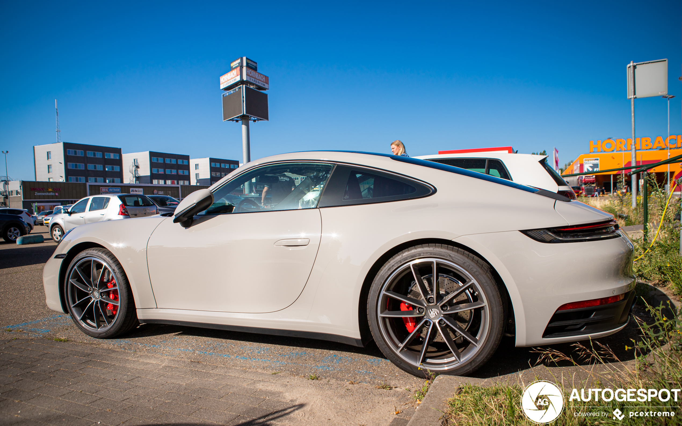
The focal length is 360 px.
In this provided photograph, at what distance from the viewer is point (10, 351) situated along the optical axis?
9.14 feet

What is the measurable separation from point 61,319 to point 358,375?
10.9 ft

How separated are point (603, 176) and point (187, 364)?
47676 mm

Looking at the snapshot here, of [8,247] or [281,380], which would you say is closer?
[281,380]

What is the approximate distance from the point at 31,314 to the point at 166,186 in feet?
197

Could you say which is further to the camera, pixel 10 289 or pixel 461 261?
pixel 10 289

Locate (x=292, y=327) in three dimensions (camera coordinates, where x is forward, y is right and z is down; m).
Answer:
(2.39, -0.32, 0.75)

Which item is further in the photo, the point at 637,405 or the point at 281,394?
the point at 281,394

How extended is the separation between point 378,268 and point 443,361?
0.65 meters

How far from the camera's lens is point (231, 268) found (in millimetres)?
2516

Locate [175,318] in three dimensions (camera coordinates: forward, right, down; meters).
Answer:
(2.76, -1.26, 0.80)

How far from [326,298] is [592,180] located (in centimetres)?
4610

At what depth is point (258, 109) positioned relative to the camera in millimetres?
36094

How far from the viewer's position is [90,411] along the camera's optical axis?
1.90m

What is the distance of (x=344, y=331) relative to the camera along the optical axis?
2273 millimetres

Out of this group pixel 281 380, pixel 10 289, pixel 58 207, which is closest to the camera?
pixel 281 380

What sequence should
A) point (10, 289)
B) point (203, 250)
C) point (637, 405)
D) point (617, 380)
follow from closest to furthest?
point (637, 405) → point (617, 380) → point (203, 250) → point (10, 289)

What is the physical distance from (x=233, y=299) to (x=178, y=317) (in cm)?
55

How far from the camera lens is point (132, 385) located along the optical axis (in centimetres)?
219

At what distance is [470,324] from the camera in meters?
2.14

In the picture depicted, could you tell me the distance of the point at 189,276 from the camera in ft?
8.72

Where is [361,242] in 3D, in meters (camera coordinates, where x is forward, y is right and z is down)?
(2.21, 0.13, 0.18)

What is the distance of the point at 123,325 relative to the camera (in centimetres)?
296
